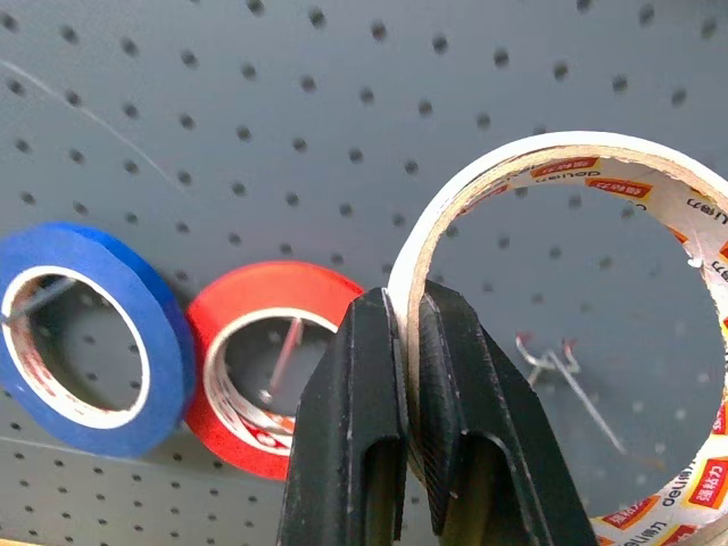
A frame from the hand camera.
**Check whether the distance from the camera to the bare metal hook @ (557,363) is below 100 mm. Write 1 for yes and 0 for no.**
0

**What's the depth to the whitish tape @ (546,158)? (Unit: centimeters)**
8.9 cm.

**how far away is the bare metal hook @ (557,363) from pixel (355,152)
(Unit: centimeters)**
approx 13.9 cm

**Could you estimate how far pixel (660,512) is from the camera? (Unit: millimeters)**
I'd say 105 mm.

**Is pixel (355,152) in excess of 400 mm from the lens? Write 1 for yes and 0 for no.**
0

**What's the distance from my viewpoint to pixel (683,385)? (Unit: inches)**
Close to 8.5 in.

